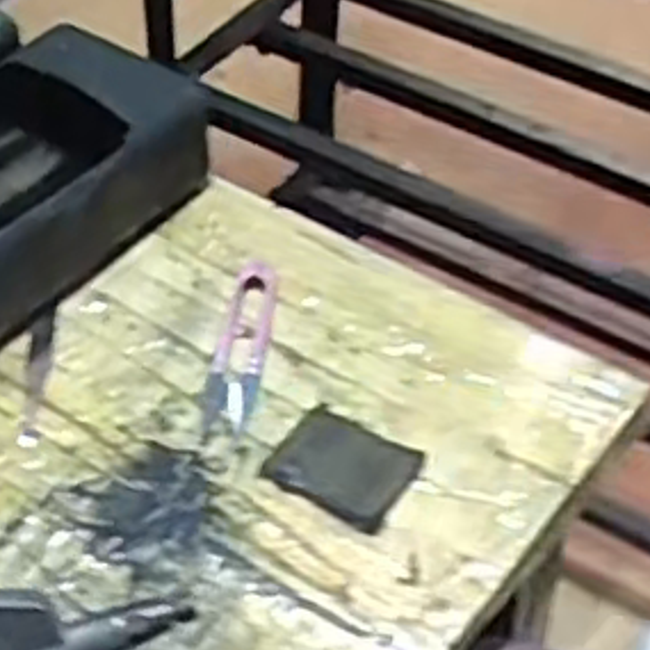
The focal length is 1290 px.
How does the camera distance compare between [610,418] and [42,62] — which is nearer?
[610,418]

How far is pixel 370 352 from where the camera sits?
0.60m

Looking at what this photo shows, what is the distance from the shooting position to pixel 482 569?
1.680 feet

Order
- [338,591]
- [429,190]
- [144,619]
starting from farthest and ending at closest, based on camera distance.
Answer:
[429,190] → [338,591] → [144,619]

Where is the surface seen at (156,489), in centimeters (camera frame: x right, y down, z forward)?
(-7.1, 6.9, 53.8)

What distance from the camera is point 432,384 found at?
583 millimetres

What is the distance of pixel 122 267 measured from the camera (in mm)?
630

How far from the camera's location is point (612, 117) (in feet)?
3.44

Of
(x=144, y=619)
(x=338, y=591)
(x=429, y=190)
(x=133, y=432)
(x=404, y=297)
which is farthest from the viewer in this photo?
(x=429, y=190)

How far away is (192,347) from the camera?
1.967 feet

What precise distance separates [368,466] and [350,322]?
0.10 m

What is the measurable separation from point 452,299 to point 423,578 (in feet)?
0.53

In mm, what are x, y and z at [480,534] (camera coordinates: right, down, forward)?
(62, 84, 523)

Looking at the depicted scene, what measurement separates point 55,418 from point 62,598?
0.09 metres

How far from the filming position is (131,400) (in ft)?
1.89

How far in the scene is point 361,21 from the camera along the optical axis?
1137mm

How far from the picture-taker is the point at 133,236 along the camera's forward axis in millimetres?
645

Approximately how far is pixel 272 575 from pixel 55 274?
185mm

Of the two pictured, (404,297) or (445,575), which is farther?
(404,297)

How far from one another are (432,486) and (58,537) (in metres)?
0.15

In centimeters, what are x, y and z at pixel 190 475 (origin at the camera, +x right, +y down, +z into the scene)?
(-5.7, 6.4, 54.5)

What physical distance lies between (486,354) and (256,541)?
14.8 cm
